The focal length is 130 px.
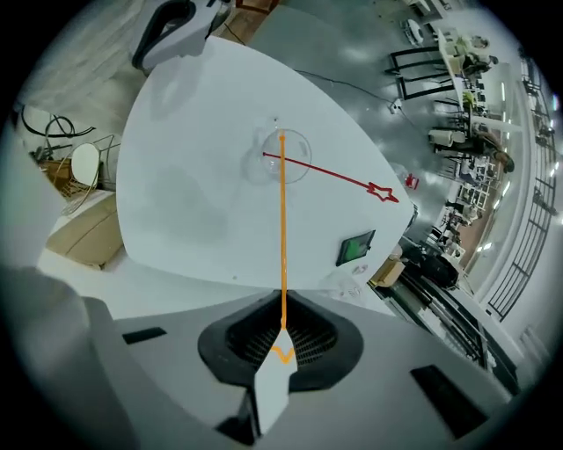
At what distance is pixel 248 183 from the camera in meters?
0.279

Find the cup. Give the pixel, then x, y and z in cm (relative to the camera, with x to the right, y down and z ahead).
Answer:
(271, 172), at (-2.7, -11.6, 28.2)

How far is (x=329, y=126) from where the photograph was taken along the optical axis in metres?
0.262

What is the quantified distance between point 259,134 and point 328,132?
165mm

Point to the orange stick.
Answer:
[282,228]

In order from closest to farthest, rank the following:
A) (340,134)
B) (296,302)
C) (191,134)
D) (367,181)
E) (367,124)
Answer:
(296,302) < (191,134) < (340,134) < (367,181) < (367,124)

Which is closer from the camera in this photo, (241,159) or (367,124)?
(241,159)

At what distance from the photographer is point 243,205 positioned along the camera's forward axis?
299 millimetres

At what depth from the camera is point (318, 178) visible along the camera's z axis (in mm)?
321

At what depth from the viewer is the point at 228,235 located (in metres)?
0.324

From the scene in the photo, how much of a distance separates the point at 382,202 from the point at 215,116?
578 mm

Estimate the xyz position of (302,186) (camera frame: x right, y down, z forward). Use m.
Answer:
(0.046, -0.095, 0.319)

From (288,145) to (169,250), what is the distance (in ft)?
1.333

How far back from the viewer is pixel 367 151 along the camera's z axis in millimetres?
321

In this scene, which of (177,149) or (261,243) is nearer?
(177,149)

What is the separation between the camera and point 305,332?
7.7 centimetres

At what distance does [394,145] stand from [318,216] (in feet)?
5.839

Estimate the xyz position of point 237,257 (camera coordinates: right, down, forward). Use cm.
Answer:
(-13.5, 9.6, 36.7)

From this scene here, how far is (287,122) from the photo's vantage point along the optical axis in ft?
0.781
